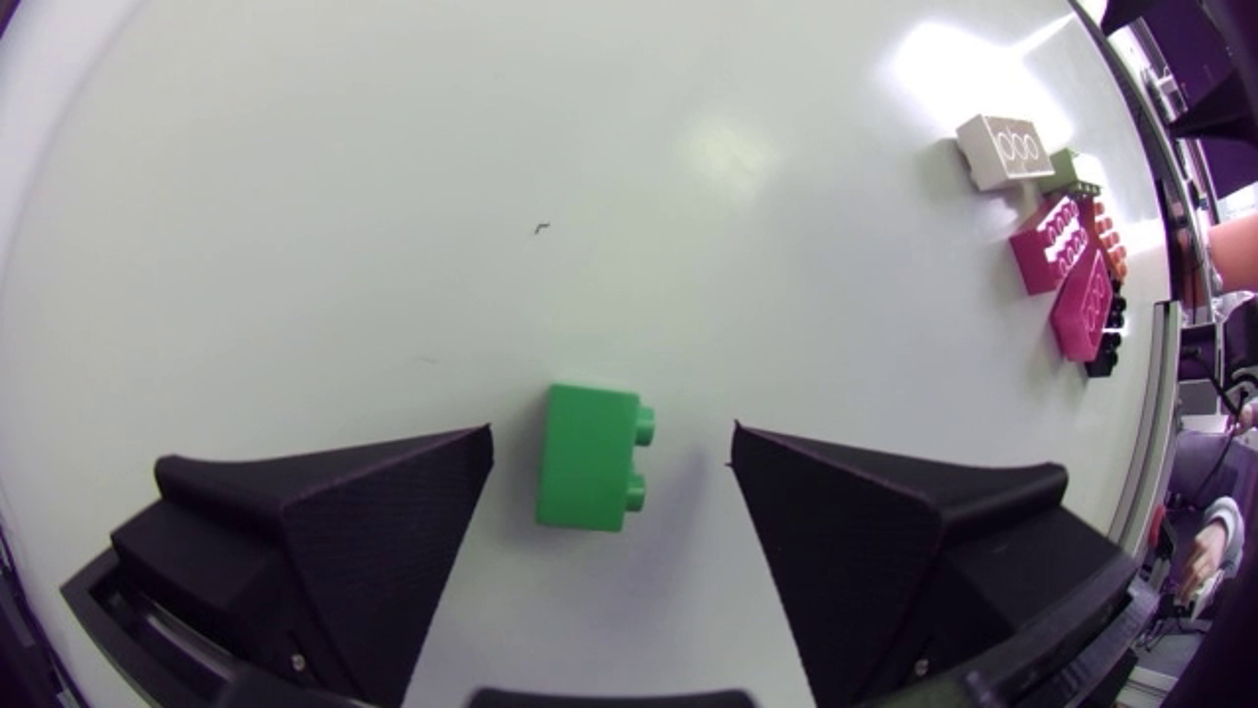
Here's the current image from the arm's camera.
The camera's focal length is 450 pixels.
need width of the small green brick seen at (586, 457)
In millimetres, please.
20 millimetres.
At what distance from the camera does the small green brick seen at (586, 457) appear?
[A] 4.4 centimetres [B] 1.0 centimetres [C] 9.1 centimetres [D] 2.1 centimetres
C
